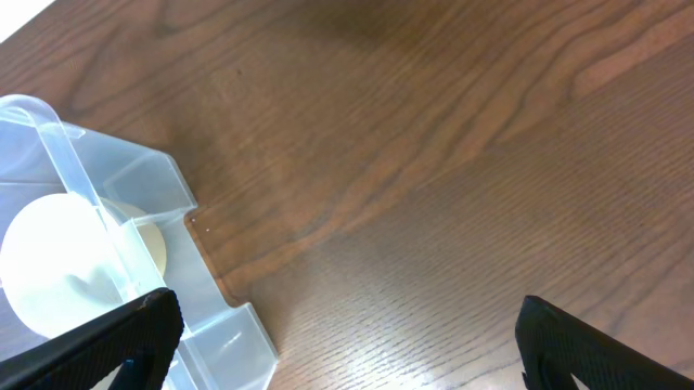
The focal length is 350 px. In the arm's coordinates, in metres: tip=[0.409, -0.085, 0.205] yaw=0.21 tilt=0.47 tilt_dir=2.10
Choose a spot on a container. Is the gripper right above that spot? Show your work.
Container: at (61, 158)
Going straight down, the gripper lands at: (383, 236)
Offset right in the image ≈ -0.186 m
Offset up in the image ≈ 0.057 m
Image right, in the arm's axes = (cos(yaw), sin(yaw)) = (cos(0.21), sin(0.21)) = (0.978, 0.208)
Image up, in the arm's axes = (-sin(yaw), cos(yaw)) = (-0.208, 0.978)
Move = offset right · image right + offset up · image up = -0.186 · (0.978, 0.208) + 0.057 · (-0.208, 0.978) = (-0.194, 0.017) m
Target = tip + move = (0.409, -0.085) + (-0.194, 0.017) = (0.215, -0.068) m
Length of the move = √((-0.194)² + 0.017²) = 0.195 m
Lined up (within 0.02 m)? 0.195 ≥ 0.02, so no
